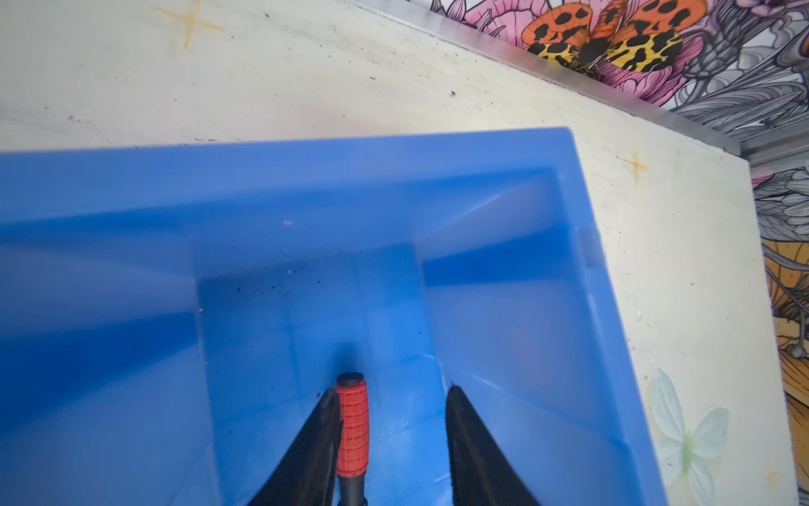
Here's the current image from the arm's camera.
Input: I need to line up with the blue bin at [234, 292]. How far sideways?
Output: Approximately 8.5 centimeters to the left.
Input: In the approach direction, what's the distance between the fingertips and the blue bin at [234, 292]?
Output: Approximately 6.4 centimeters.
